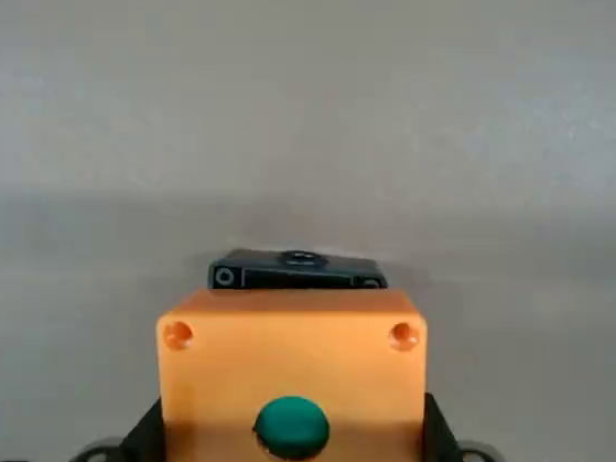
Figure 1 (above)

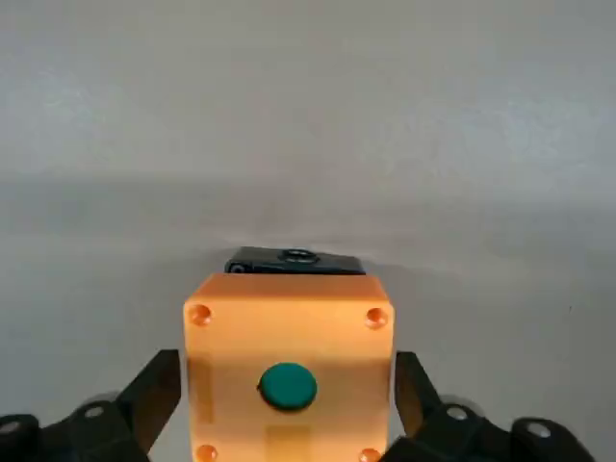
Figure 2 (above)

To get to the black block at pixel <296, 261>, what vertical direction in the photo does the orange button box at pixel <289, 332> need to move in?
Up
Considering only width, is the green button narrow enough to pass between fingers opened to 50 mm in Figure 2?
Yes
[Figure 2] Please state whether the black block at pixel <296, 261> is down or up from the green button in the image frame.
Up
